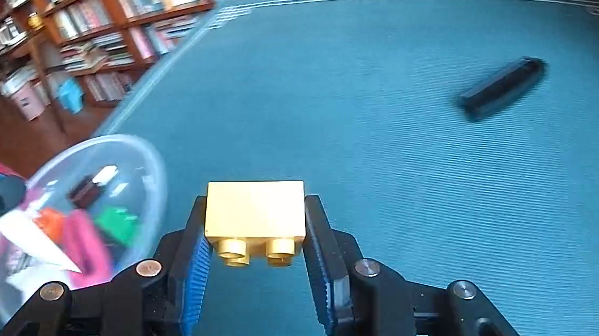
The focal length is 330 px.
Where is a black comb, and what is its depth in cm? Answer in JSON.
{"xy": [504, 87], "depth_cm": 21.6}
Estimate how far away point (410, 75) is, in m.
0.295
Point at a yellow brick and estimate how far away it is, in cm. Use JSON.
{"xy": [256, 214], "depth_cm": 9.9}
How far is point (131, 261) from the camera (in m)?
0.197
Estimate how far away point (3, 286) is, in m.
0.220
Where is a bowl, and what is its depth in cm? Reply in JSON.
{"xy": [147, 172], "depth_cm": 26.6}
